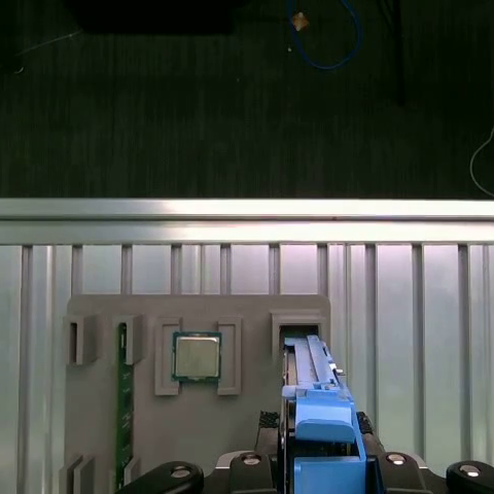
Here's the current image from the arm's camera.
Prompt: Give me the width of the processor chip at (198, 356), please. Tell me briefly.
Response: 36 millimetres wide.

Prompt: depth from camera for the green memory stick at (124, 396)
Tell me briefly.
Response: Roughly 299 millimetres.

